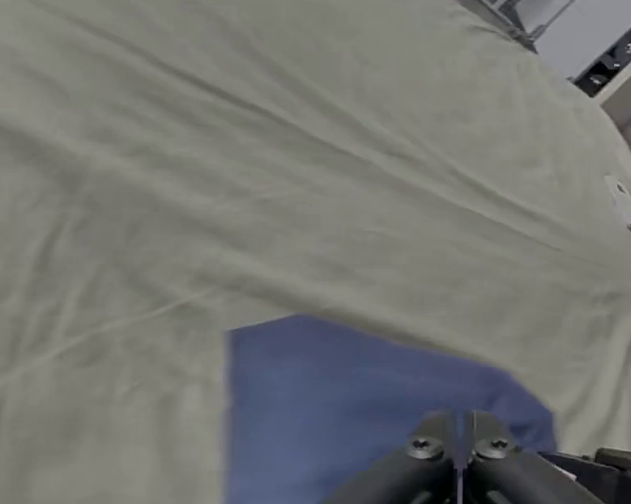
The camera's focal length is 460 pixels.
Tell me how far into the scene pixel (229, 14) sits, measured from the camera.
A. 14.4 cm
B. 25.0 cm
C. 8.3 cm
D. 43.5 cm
D
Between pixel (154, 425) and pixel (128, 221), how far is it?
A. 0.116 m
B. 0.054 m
A
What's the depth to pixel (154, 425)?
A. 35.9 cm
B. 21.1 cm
B
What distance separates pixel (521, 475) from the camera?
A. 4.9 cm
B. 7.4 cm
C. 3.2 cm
B
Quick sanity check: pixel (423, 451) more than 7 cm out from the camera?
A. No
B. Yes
B
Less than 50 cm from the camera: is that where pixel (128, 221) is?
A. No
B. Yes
B
